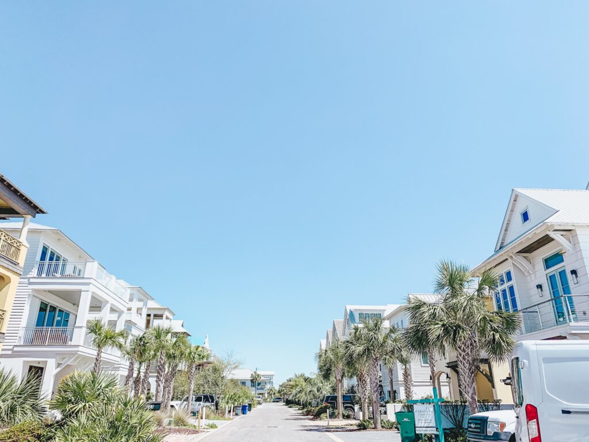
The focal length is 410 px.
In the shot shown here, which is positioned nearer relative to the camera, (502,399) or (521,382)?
(521,382)

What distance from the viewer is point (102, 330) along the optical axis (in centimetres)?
2286

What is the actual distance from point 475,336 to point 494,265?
747 centimetres

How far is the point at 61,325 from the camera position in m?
26.3

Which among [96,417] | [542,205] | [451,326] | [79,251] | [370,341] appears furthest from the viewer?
[79,251]

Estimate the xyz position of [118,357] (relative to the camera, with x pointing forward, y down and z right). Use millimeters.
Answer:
(28031, 9355, -12124)

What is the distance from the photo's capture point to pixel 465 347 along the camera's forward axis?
572 inches

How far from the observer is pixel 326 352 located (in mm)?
34625

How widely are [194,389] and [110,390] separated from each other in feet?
122

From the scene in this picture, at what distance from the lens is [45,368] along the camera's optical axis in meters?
21.6

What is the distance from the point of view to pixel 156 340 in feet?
95.5

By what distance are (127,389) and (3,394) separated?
3.09 meters

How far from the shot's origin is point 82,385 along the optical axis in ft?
34.3

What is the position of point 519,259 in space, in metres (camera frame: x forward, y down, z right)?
(19.09, 1.79, 10.55)

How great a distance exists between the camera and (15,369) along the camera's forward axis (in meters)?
21.1

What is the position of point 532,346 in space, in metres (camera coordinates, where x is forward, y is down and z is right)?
(6.90, 2.13, 4.04)

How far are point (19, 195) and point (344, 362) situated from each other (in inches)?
792

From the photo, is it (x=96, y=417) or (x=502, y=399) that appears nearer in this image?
(x=96, y=417)

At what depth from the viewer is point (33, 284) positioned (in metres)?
22.8

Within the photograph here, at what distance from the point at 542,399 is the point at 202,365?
55936 millimetres

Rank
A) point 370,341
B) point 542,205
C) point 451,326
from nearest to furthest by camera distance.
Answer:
point 451,326 → point 542,205 → point 370,341

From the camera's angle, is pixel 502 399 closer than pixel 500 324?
No

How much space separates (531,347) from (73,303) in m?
28.3
